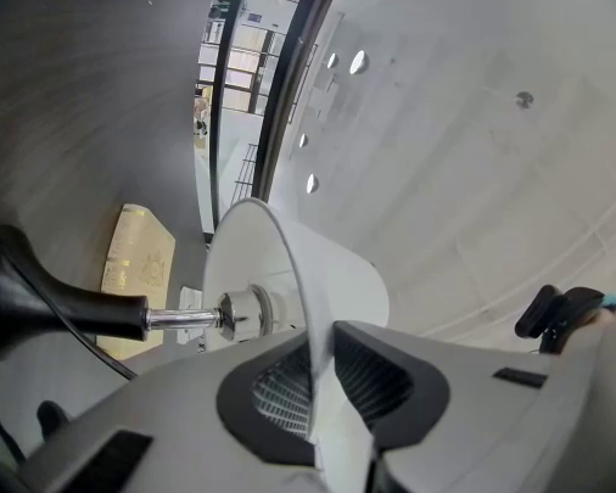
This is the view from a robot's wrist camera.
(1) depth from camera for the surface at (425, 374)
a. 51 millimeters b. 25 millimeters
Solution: a
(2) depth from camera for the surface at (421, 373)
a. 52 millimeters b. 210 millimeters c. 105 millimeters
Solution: a
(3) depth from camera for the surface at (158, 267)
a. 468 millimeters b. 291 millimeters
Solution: b
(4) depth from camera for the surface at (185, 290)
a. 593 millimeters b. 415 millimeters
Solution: a
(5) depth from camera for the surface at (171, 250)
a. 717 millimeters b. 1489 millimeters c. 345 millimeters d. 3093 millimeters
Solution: c
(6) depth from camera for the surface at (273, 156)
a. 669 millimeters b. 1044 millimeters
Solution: a
